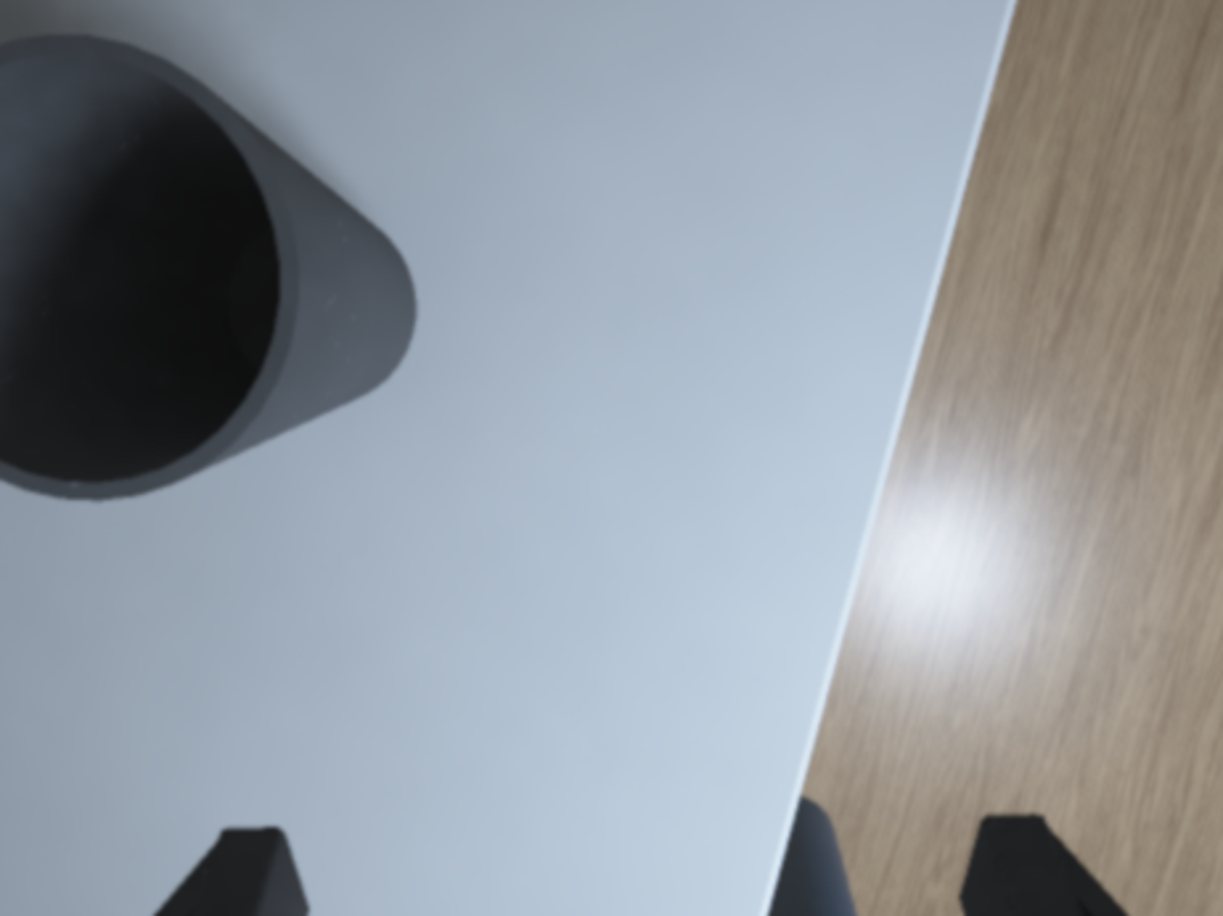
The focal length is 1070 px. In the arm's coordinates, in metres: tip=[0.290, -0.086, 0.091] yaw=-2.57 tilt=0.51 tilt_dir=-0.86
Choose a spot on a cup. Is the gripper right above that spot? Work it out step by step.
Cup: pixel (112, 274)
Spot straight below the gripper: (678, 561)
Offset right in the image: about -0.120 m
Offset up in the image: about 0.072 m
Image right, in the arm's axes = (cos(yaw), sin(yaw)) = (cos(-2.57), sin(-2.57)) = (-0.841, -0.541)
Image up, in the arm's axes = (-sin(yaw), cos(yaw)) = (0.541, -0.841)
Move = offset right * image right + offset up * image up = -0.120 * (-0.841, -0.541) + 0.072 * (0.541, -0.841) = (0.140, 0.004) m
Target = tip + move = (0.290, -0.086) + (0.140, 0.004) = (0.430, -0.082) m
Length of the move = sqrt(0.140^2 + 0.004^2) = 0.140 m
Lined up (within 0.02 m)? 0.140 >= 0.02, so no
